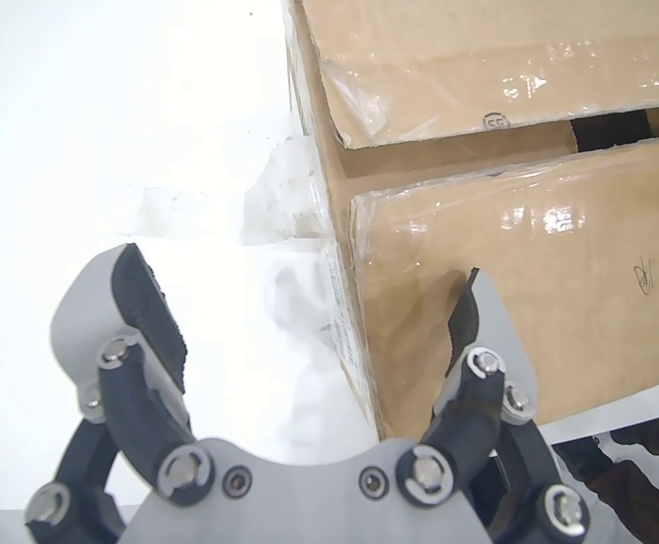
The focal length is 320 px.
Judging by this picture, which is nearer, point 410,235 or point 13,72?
point 410,235

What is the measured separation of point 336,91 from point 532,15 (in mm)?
102

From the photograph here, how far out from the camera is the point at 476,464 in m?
0.067

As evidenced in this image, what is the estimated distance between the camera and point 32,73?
0.264 meters

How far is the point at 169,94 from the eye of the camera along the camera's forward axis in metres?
0.280

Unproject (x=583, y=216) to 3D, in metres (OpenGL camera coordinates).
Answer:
(0.106, 0.023, -0.135)

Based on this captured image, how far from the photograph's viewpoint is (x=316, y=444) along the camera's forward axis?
30.7cm

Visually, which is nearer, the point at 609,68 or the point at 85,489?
the point at 85,489

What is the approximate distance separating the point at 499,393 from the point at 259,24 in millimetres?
352

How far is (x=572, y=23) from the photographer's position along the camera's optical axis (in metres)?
0.142

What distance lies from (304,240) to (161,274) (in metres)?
0.135

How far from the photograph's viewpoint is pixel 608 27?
144 millimetres

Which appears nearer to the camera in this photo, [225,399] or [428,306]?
[428,306]

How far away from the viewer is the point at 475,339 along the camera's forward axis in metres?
0.094

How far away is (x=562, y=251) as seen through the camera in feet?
0.442

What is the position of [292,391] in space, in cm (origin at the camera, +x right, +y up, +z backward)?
(-3.4, -11.1, -30.2)

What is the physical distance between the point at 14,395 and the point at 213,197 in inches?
10.46
